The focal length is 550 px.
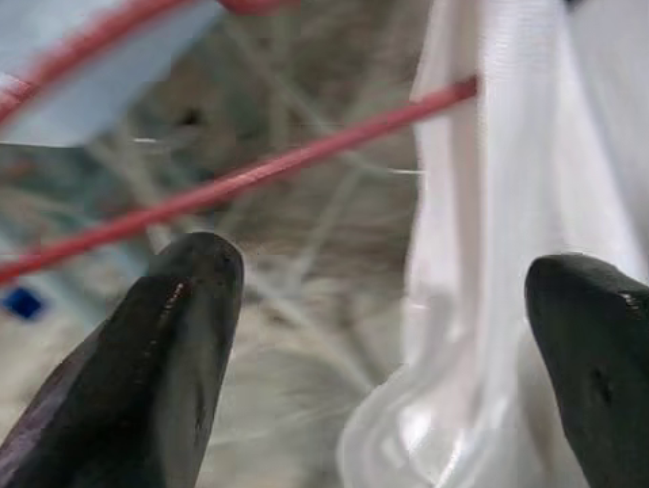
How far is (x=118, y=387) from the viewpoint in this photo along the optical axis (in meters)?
0.06

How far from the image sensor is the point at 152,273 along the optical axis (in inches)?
3.03

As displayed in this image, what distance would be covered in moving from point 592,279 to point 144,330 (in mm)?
63

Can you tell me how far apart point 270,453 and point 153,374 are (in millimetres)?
919

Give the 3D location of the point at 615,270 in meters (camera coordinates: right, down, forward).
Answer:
(0.045, 0.004, 0.082)

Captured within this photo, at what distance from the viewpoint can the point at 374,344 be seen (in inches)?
38.04

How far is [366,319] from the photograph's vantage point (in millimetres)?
1007

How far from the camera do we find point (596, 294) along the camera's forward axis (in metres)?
0.07

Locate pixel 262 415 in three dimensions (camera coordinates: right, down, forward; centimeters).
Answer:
(-10.8, 29.9, 95.8)

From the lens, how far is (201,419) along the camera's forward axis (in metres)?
0.08

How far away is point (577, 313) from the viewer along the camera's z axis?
79mm

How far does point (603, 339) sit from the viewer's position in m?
0.07

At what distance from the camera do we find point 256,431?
37.19 inches

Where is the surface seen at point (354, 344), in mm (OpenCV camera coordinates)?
(54, 182, 981)

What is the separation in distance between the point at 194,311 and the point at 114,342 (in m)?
0.01
